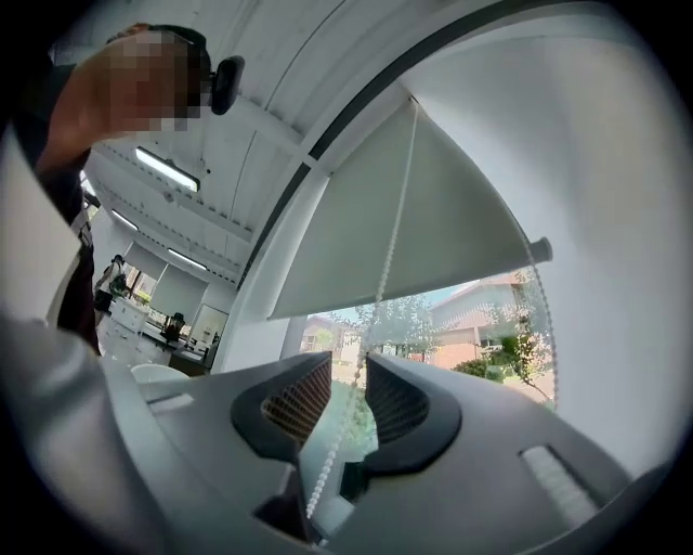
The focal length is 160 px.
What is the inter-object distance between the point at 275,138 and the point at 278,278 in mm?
1203

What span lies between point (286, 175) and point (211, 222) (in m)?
1.737

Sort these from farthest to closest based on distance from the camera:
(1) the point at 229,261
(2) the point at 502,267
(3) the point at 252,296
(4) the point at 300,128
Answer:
(1) the point at 229,261 → (4) the point at 300,128 → (3) the point at 252,296 → (2) the point at 502,267

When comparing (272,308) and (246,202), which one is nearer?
(272,308)

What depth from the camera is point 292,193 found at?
157.4 cm

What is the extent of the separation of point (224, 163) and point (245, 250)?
183.0 cm

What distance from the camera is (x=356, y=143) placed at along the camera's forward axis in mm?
934

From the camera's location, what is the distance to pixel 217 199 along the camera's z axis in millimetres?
1853

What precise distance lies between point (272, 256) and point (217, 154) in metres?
1.779

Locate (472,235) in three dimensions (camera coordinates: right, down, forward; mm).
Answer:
(139, -43, 161)

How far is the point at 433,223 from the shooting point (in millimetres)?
215

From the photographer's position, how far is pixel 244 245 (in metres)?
2.715

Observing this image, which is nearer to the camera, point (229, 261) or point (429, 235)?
point (429, 235)

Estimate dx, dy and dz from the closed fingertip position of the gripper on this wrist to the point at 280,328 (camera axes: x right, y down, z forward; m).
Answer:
(-0.285, 0.178, 0.517)

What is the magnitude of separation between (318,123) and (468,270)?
1383mm

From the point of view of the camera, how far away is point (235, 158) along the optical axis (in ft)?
4.376

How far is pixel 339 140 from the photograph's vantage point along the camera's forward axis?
971mm

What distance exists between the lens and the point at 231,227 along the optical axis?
2225mm

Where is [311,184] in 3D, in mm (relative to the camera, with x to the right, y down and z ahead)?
(-276, -599, 1015)

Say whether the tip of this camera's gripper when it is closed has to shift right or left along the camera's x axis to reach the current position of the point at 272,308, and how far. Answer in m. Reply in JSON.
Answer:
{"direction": "left", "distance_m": 0.323}

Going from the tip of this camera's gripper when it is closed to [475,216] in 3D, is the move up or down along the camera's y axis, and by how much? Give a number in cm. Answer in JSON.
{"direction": "up", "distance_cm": 12.2}

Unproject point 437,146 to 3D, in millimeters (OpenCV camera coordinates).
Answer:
(182, -267, 271)

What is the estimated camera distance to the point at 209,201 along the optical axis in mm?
1863

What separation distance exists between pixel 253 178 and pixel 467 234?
214.0cm

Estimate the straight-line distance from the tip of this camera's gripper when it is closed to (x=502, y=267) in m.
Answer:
0.163

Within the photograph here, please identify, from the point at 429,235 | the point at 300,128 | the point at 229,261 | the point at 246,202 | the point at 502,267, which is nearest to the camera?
the point at 502,267

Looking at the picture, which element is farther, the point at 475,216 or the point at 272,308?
the point at 272,308
